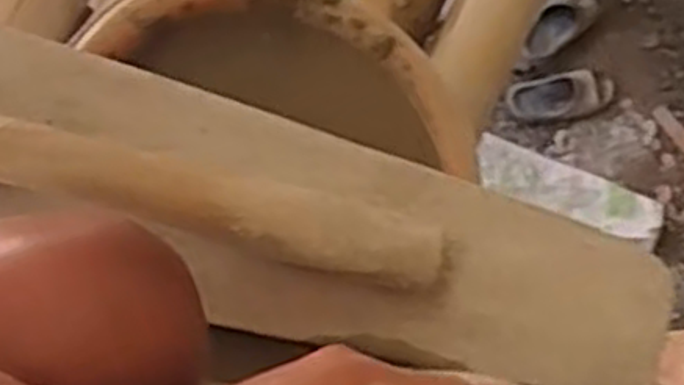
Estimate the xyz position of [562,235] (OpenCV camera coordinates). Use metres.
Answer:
(0.121, 0.023, 0.580)

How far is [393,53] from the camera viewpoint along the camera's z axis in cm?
60.3

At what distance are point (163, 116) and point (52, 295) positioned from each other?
20.7 centimetres

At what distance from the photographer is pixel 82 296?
1.225 ft

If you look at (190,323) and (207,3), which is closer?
(190,323)

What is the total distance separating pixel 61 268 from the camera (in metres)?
0.37

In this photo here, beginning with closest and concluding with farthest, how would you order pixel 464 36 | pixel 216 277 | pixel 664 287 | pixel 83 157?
pixel 83 157 < pixel 216 277 < pixel 664 287 < pixel 464 36

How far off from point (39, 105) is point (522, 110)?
7.706 feet

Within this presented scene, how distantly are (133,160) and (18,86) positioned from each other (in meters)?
0.09

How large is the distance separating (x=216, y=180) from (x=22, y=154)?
0.309ft

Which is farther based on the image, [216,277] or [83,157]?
[216,277]

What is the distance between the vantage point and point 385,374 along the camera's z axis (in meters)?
0.34

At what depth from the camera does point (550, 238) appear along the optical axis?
578 mm

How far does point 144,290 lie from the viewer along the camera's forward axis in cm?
38.3

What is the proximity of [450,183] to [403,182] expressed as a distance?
2.7 cm

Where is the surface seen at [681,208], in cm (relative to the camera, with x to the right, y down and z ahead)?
(90.9, 4.3, 285.4)

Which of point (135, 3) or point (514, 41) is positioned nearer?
point (135, 3)

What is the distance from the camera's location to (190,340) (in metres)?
0.40

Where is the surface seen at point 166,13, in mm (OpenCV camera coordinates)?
(-101, -103, 587)

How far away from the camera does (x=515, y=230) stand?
1.899 feet

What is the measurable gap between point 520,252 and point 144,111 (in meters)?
0.22

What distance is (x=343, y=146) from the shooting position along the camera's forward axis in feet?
1.90

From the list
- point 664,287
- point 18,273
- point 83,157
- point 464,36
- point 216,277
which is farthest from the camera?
point 464,36
